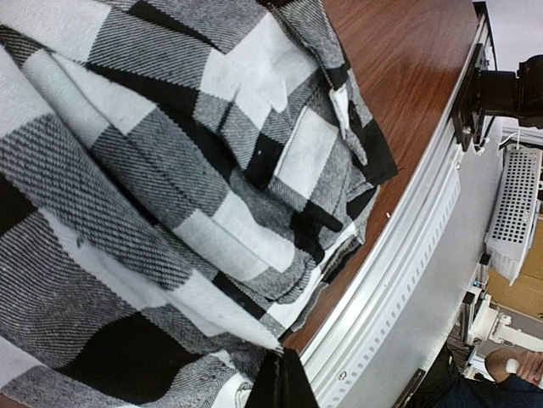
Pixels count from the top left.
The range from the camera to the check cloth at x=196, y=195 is 9.3 centimeters.
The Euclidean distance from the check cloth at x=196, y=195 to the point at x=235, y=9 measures 7.6 centimeters.
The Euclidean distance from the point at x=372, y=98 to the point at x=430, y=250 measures 20.9 centimeters.
